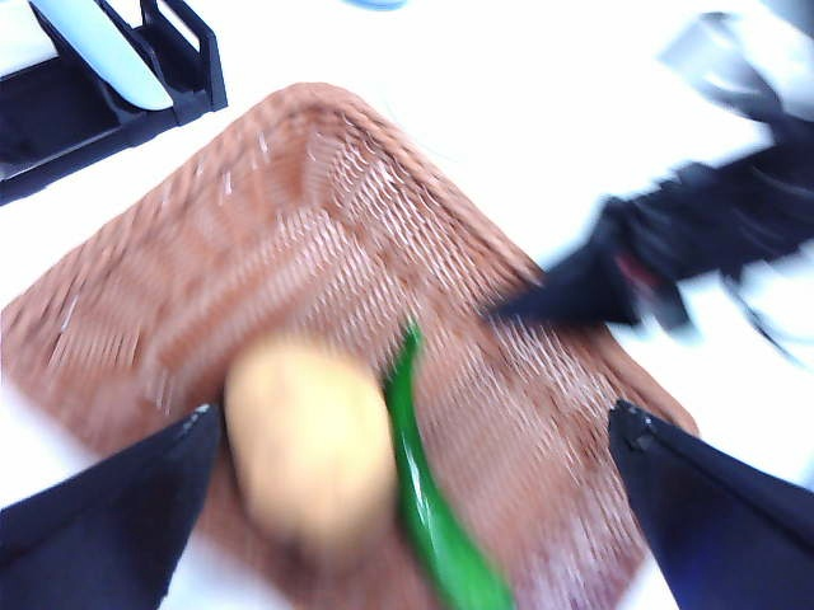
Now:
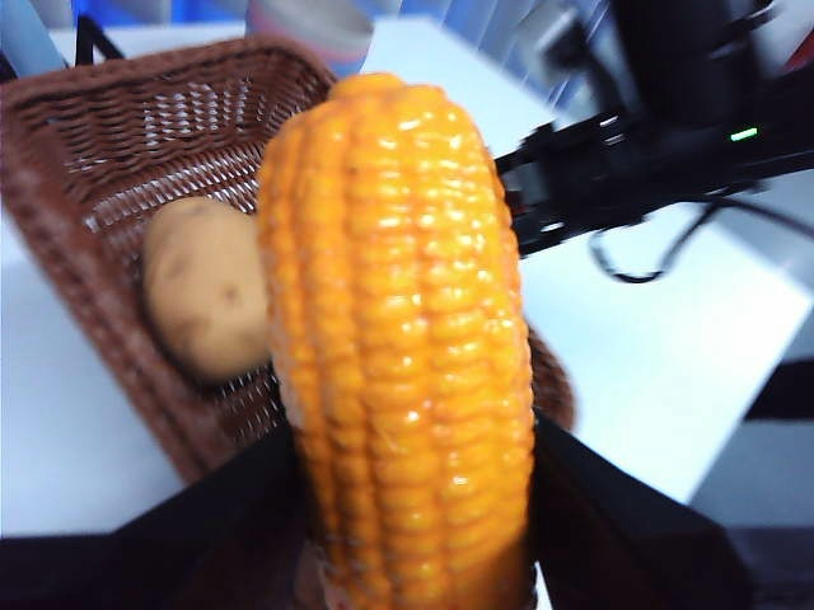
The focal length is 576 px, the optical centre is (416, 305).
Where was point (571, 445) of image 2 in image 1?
on the gripper
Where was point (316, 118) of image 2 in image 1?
moved
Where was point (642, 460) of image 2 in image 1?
[796, 409]
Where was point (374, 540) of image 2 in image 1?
out of view
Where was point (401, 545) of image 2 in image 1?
out of view
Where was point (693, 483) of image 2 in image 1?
out of view
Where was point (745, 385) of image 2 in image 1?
out of view
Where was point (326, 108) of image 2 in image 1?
moved
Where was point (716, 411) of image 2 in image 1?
out of view
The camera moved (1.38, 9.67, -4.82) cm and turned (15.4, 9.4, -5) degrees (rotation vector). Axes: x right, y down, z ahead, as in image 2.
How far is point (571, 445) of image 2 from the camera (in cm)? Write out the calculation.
Same point in image 1: it moves with the camera, so can't triangulate
Estimated depth ≈ 10.6 cm
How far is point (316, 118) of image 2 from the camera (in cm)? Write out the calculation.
Same point in image 1: it moved, so can't triangulate
Estimated depth ≈ 9.4 cm
